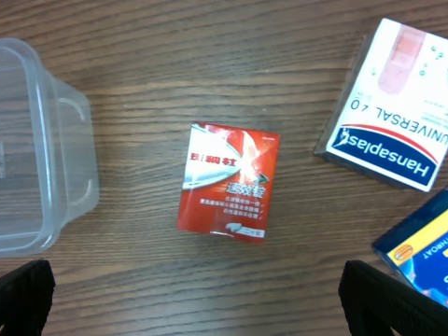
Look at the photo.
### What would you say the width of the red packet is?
Approximately 6.9 cm

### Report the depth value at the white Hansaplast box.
Approximately 21.8 cm

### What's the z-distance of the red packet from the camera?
Approximately 23.7 cm

